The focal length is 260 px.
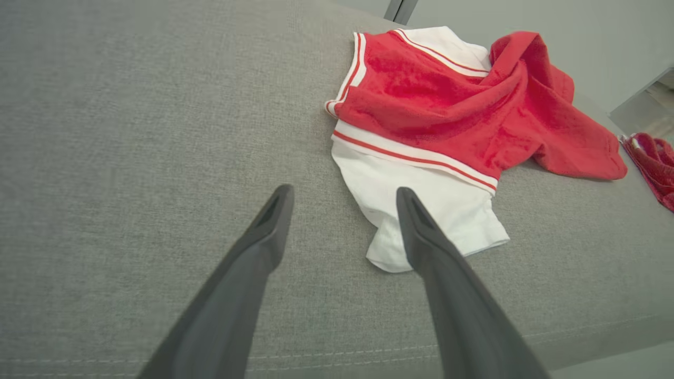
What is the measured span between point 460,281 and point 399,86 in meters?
0.239

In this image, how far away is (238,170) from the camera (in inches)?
6.96

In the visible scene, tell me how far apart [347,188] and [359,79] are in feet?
0.371

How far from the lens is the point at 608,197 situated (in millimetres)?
309

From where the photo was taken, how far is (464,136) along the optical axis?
0.242 m

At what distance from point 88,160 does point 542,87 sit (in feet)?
1.555

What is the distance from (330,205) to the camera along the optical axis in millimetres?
186

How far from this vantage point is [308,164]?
0.642 feet

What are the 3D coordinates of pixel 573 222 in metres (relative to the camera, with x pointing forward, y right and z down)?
(0.260, 0.250, 0.045)

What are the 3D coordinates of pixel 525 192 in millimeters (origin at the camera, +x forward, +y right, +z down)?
(256, 192, 13)

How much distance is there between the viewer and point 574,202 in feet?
0.905

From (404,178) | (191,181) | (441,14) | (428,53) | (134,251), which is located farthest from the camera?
(441,14)

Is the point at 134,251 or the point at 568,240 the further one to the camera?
the point at 568,240

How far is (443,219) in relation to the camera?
0.629ft

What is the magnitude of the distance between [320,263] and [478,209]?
0.141 metres

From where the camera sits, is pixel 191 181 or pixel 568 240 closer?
pixel 191 181

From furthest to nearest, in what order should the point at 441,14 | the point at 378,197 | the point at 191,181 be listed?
1. the point at 441,14
2. the point at 378,197
3. the point at 191,181

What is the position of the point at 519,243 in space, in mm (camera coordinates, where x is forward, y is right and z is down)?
(224, 163, 56)

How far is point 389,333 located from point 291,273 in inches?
3.02

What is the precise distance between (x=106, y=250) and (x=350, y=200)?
150 millimetres

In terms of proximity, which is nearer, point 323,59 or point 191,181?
point 191,181

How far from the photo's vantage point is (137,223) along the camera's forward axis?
0.145 metres

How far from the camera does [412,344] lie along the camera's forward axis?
17.0cm
